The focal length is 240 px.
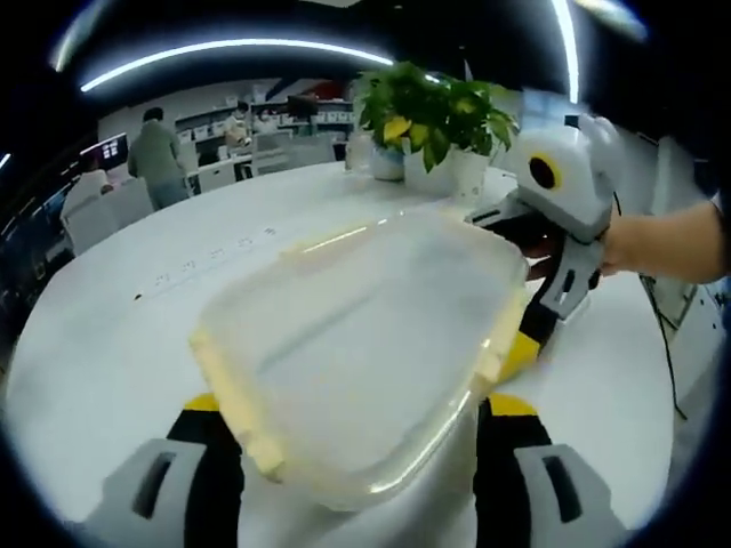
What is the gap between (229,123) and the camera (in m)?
3.14

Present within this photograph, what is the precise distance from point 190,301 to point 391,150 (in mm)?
567

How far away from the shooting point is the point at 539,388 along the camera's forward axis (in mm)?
127

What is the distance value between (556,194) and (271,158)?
9.298ft

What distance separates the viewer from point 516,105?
2.87 meters

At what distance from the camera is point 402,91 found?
35.0 cm

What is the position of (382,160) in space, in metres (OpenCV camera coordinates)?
(0.053, -0.330, 0.589)

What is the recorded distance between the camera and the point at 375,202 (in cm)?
45.1

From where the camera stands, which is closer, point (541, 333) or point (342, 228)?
point (541, 333)

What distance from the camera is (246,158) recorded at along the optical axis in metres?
2.30

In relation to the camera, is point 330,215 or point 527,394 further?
point 330,215

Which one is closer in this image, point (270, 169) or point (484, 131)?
point (484, 131)

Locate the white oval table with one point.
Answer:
(103, 343)

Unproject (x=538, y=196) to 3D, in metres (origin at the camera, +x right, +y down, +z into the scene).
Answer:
(0.125, -0.061, 0.130)

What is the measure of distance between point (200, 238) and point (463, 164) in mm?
519

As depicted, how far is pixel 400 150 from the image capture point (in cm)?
51.2

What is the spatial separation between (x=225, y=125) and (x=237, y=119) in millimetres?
238

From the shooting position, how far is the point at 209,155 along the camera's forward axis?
362.7cm

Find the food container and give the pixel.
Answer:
(366, 354)
